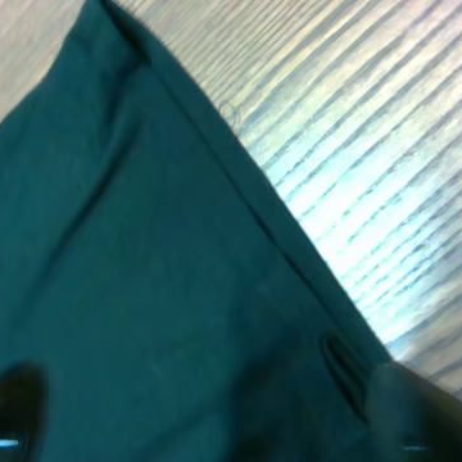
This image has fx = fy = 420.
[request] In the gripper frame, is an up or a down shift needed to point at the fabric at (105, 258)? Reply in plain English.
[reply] In the end effector's frame, pointing straight at the fabric at (105, 258) requires the gripper to move down.
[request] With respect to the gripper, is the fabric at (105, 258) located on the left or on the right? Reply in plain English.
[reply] To reach the fabric, the hand has to go left.
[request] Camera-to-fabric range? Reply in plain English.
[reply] The fabric has a depth from the camera of 22.0cm.
